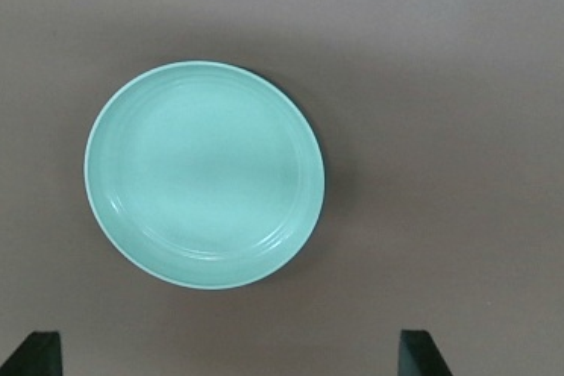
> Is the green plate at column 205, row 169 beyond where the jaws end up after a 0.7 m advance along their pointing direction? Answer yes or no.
no
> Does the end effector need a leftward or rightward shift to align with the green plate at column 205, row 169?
left
